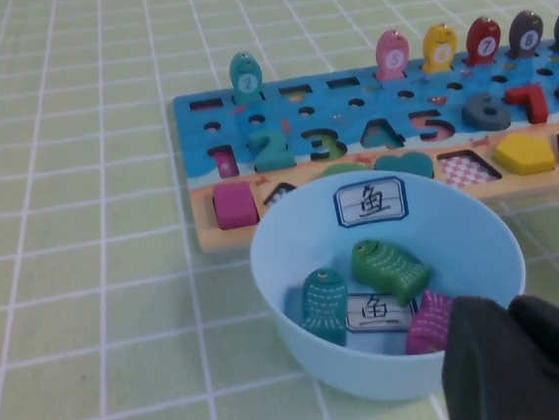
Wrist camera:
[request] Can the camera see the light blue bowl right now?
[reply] Yep
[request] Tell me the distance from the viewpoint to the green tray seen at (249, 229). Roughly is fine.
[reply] The camera can't see the green tray from here.
